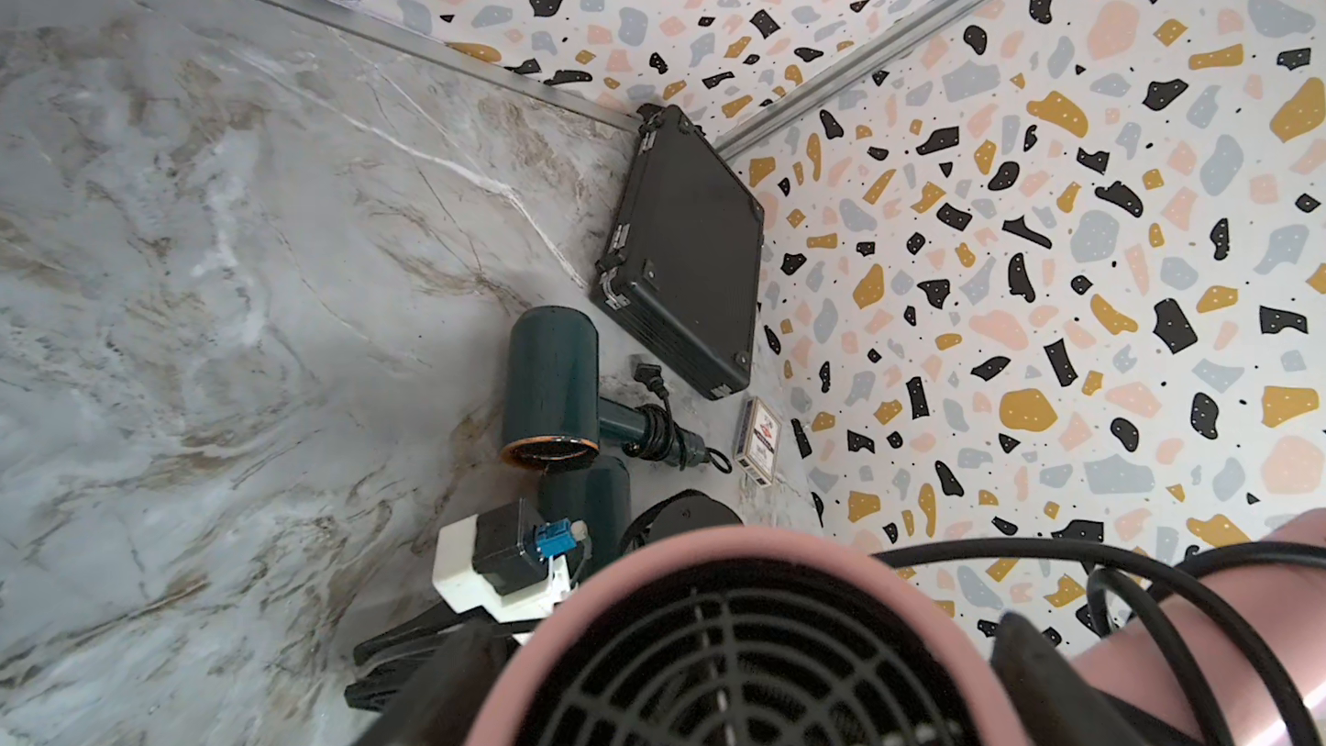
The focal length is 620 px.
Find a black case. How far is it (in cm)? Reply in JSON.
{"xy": [679, 269], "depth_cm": 66.0}
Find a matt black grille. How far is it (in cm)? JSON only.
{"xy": [746, 705], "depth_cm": 6.7}
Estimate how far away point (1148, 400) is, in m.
0.716
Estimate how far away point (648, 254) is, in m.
0.625
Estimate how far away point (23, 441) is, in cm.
29.0
